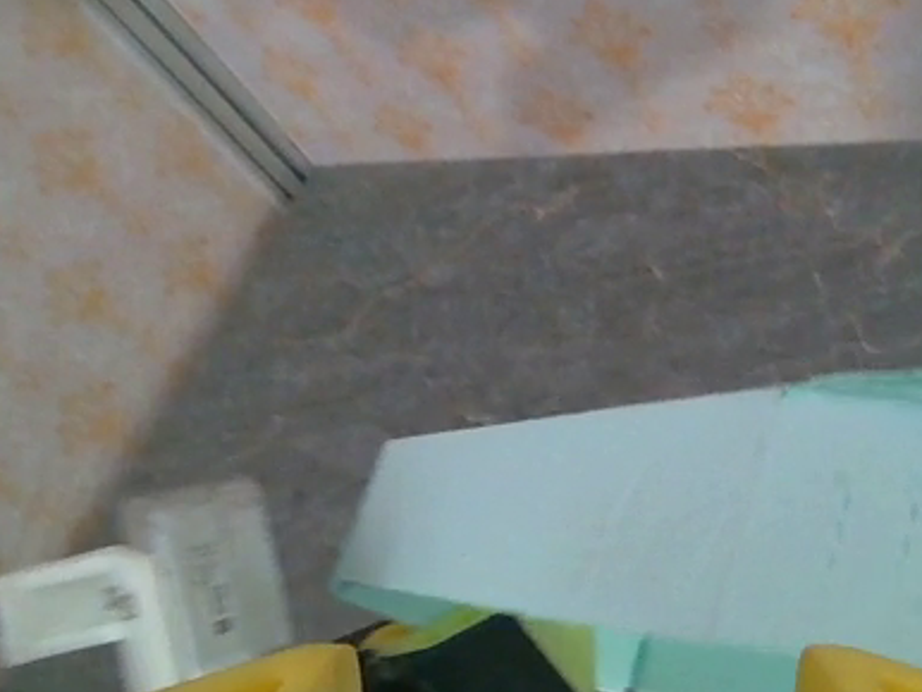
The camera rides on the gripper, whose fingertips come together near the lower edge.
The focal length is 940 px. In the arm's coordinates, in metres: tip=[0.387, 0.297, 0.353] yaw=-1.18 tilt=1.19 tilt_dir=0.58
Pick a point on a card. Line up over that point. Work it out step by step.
Card: at (806, 511)
Spot straight below the gripper: below the picture
Gap right in the picture ≈ 0.019 m
Gap up in the picture ≈ 0.035 m
Picture right, in the arm's axes = (cos(yaw), sin(yaw)) = (cos(-1.18), sin(-1.18)) = (0.381, -0.925)
Picture up, in the arm's axes = (-sin(yaw), cos(yaw)) = (0.925, 0.381)
Move = gap right × picture right + gap up × picture up = 0.019 × (0.381, -0.925) + 0.035 × (0.925, 0.381) = (0.040, -0.004) m
Target = tip + move = (0.387, 0.297) + (0.040, -0.004) = (0.427, 0.293) m
Length of the move = √(0.040² + (-0.004)²) = 0.040 m
Lined up before the move (within 0.02 m)? 0.040 ≥ 0.02, so no
